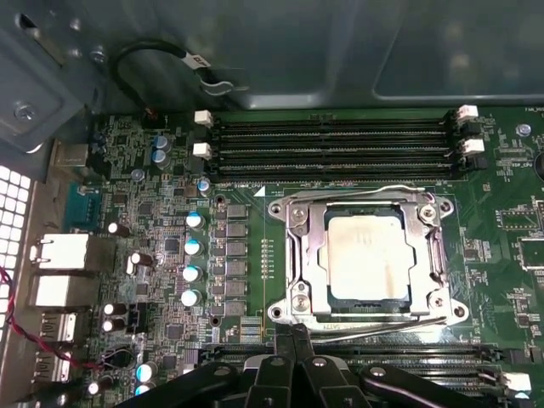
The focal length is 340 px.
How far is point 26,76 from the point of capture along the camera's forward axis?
0.13m

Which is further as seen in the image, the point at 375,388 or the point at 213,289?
the point at 213,289

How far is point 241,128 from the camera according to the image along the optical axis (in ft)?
0.65

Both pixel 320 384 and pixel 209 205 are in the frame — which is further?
pixel 209 205

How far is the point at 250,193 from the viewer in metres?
0.19

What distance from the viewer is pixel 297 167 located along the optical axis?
0.19m

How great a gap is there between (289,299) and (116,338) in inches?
3.67

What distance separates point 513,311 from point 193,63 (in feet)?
0.68

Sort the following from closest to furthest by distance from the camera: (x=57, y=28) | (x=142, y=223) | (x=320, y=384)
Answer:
(x=320, y=384)
(x=57, y=28)
(x=142, y=223)

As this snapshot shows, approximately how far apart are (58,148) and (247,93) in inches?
4.20

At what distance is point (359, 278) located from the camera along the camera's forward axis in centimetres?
17.1

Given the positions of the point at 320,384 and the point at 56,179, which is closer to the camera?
the point at 320,384

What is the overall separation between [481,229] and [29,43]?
22.5 centimetres

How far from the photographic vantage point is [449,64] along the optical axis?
0.553 ft

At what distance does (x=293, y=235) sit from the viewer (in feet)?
0.59

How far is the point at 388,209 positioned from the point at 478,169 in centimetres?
5.0

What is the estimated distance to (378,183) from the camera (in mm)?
191

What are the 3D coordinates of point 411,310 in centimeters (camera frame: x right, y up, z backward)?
(7.0, -5.1, -16.7)

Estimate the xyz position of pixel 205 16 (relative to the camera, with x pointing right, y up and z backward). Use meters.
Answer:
(-0.028, 0.081, -0.142)

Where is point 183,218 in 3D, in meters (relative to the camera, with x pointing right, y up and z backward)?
(-0.050, -0.006, -0.190)

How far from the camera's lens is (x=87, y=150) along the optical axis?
0.18 m

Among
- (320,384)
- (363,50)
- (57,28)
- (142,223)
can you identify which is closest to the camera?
(320,384)

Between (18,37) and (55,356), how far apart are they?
0.456 feet
